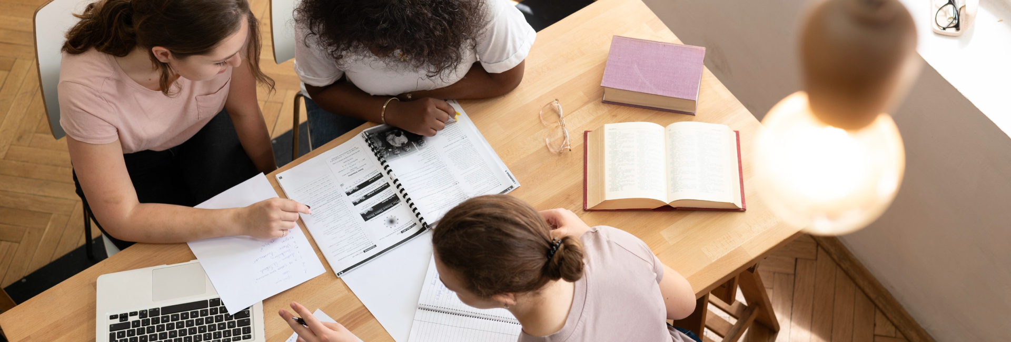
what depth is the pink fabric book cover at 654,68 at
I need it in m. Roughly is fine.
1.71 m

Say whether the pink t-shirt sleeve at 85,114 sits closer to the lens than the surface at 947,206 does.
yes

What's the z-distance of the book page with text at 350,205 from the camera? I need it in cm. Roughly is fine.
163 cm

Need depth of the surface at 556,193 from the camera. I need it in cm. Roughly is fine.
162 cm

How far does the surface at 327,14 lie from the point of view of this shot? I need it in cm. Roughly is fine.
148 cm

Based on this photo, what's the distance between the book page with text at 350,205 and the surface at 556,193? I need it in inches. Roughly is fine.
17 in

